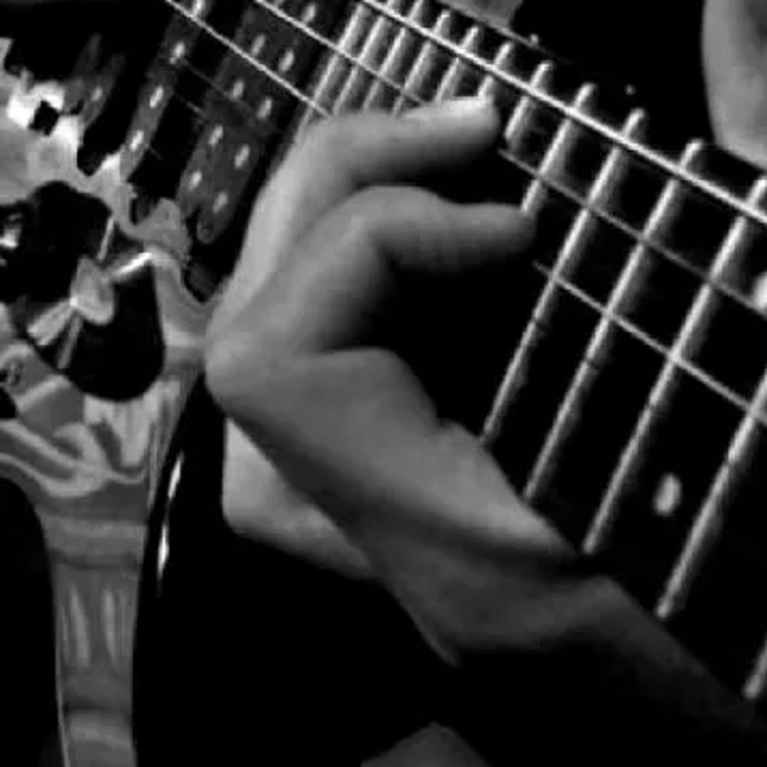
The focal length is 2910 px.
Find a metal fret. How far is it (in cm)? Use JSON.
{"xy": [742, 444], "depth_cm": 38.7}
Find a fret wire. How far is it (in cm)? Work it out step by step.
Position in the image: (660, 380)
Edges: (592, 551), (738, 221)
Apparent size = sqrt((738 - 592)^2 + (551 - 221)^2) = 361 px
Actual size ≈ 5.0 cm
Depth = focal length * actual size / apparent size = 2910 * 5.0 / 361 = 40.3 cm
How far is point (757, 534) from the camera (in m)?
0.381
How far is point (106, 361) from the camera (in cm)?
60.5
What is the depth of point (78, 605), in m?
0.589
